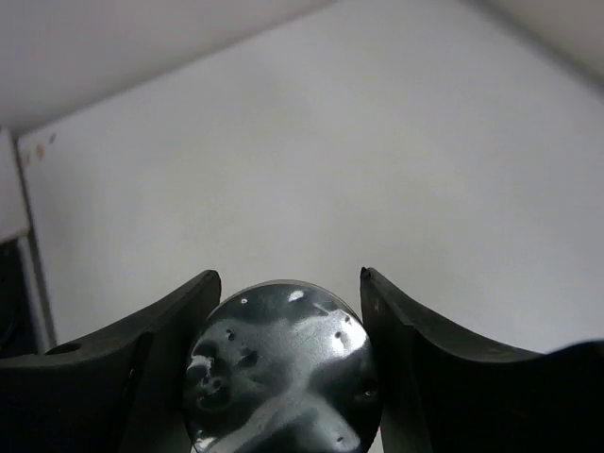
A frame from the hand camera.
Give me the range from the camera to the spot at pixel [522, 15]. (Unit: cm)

51.5 cm

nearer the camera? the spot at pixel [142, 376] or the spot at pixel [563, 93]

the spot at pixel [142, 376]

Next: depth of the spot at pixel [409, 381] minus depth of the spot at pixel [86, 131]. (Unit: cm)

-43.3 cm

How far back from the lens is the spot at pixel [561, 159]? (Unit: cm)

42.6 cm

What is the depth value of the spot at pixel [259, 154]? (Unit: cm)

46.8 cm

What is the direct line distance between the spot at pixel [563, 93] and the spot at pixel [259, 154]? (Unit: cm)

39.7 cm

